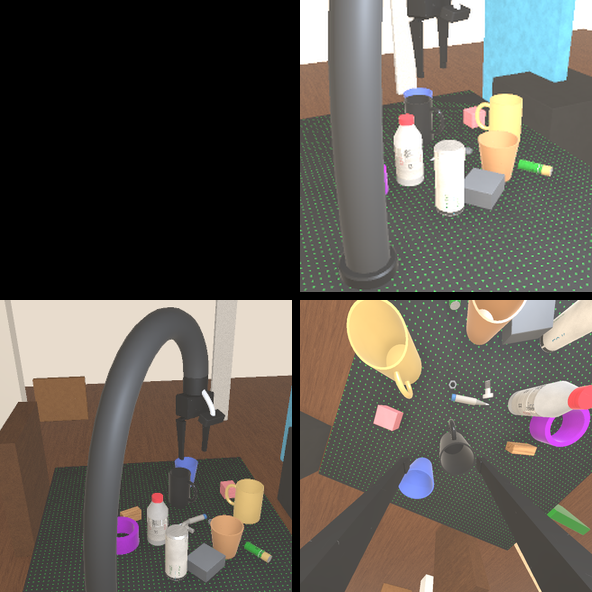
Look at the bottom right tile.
Report fingertip-to-marker at <467, 400> range.
A) 10 cm
B) 18 cm
-> B
Along the approach direction, how far must the gripper still advance to reach the cube at <387, 417>?
A) 8 cm
B) 13 cm
-> B
Give me the side offset to the bottle at <551, 399>, measured from the fingertips.
A) left: 17 cm
B) right: 17 cm
-> B
Lateral shift needed to align the end effector with the cube at <387, 417>?
A) right: 12 cm
B) left: 12 cm
-> B
Looking at the image, is the cup at <417, 479> situated on the gripper's left or right?
A) right
B) left
-> B
Across and up/down, how far is the bolt at <488, 390> from where the TCP is pointing?
A) right: 10 cm, up: 10 cm
B) right: 10 cm, down: 10 cm
C) left: 10 cm, up: 10 cm
D) left: 10 cm, down: 10 cm
-> A
How much does the wrist need to advance for the fingertips to be even with the bottle at <551, 399>?
A) 6 cm
B) 9 cm
-> A
Relative move from jaws to the nut at <452, 382>?
A) left: 2 cm, up: 12 cm, forward: 17 cm
B) right: 2 cm, up: 12 cm, forward: 17 cm
C) left: 2 cm, down: 12 cm, forward: 17 cm
D) right: 2 cm, down: 12 cm, forward: 17 cm
-> B
